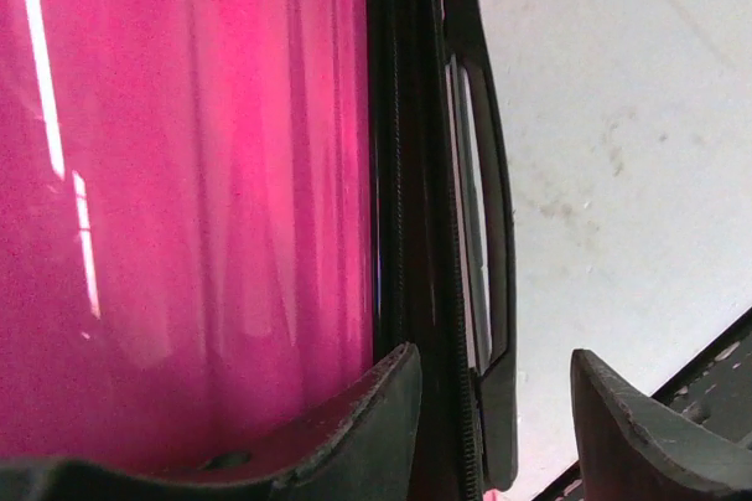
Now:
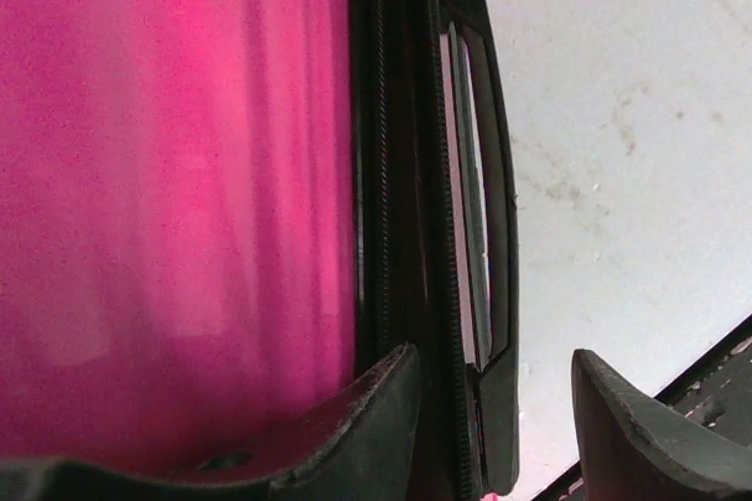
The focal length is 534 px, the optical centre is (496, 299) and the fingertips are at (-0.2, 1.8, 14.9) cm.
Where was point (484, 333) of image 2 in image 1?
[484, 339]
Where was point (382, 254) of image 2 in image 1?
[397, 263]
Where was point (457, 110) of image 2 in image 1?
[459, 133]
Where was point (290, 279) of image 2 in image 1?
[321, 287]
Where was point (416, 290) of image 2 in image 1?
[425, 299]
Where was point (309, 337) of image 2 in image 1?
[331, 339]
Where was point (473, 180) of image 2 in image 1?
[473, 195]
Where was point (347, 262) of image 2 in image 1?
[364, 272]
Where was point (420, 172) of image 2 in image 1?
[430, 192]
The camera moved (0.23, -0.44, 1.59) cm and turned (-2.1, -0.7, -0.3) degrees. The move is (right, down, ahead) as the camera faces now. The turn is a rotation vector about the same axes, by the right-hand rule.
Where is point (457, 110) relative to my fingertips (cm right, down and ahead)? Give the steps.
Same point in image 1: (459, 133)
Lens distortion: small
Without the rotation = (459, 133) rotated by (2.1, 0.7, 0.3) degrees = (466, 111)
Shift in x = 466 - 457 = 9 px, too small to triangulate
Depth ~ 15.7 cm
Right of the camera = (x - centre x) * depth / focal length = (457 - 496) * 15.7 / 534 = -1.1 cm
Down from the camera = (y - centre y) * depth / focal length = (110 - 299) * 15.7 / 534 = -5.6 cm
Offset = (right, down, depth) - fingertips = (-1.1, -5.6, 15.7) - (-0.2, 1.8, 14.9) = (-0.9, -7.4, 0.8) cm
Between the fingers? no
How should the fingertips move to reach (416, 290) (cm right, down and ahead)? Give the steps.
Same point in image 1: (425, 299)
Lens distortion: small
Without the rotation = (425, 299) rotated by (2.1, 0.7, 0.3) degrees = (432, 279)
Shift in x = 432 - 416 = 16 px
Pixels from centre = 432 - 496 = -64 px
Depth = (focal length * move right - pixels from centre * move ahead) / shift = (534 * 0.23 - (-64) * 1.59) / 16 = (122.82 - (-101.76)) / 16 = 224.58 / 16 = 14.0 cm
Right of the camera = (x - centre x) * depth / focal length = (416 - 496) * 14.0 / 534 = -2.1 cm
Down from the camera = (y - centre y) * depth / focal length = (290 - 299) * 14.0 / 534 = -0.2 cm
Offset = (right, down, depth) - fingertips = (-2.1, -0.2, 14.0) - (-0.2, 1.8, 14.9) = (-1.9, -2.0, -0.9) cm
Between the fingers? no
